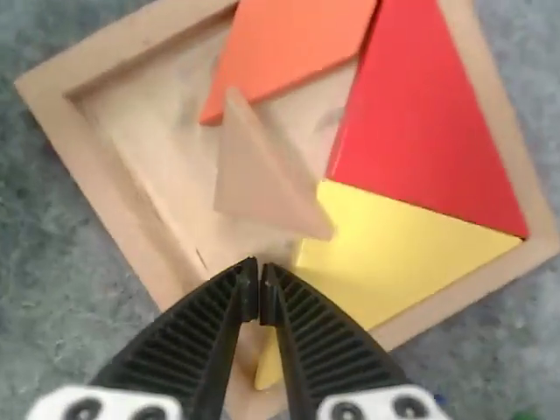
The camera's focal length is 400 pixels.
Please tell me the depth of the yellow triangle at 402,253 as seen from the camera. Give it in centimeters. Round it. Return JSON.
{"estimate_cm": 13}

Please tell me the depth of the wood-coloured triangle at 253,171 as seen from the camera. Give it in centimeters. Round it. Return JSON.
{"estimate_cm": 12}

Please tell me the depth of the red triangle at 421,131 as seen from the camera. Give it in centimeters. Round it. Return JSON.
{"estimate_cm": 12}

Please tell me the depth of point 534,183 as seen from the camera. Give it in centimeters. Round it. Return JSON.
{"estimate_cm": 13}

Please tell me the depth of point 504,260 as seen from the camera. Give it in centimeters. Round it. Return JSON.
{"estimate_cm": 13}

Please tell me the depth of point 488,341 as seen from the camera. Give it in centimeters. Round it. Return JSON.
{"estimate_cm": 15}

